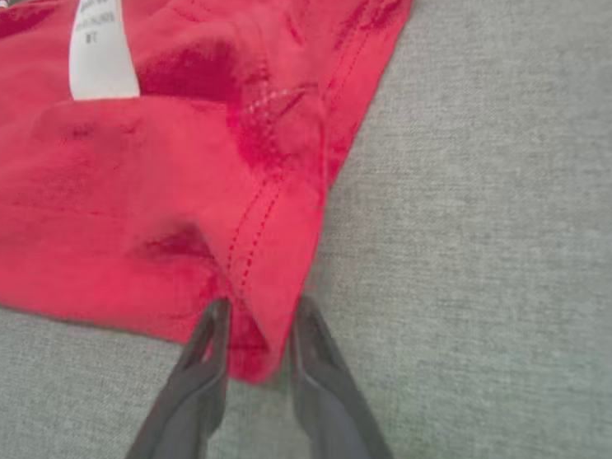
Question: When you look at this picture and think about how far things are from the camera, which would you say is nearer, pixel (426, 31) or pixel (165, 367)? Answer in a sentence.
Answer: Between pixel (426, 31) and pixel (165, 367), the one more in the foreground is pixel (165, 367).

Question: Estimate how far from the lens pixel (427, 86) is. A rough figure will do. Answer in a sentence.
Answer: From the viewpoint of this photo, pixel (427, 86) is 142 millimeters away.

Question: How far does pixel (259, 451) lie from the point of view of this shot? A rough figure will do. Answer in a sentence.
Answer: The estimated depth of pixel (259, 451) from the camera is 96 millimeters.

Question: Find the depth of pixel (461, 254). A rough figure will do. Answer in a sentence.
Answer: Looking through the camera, pixel (461, 254) is about 112 millimeters away.

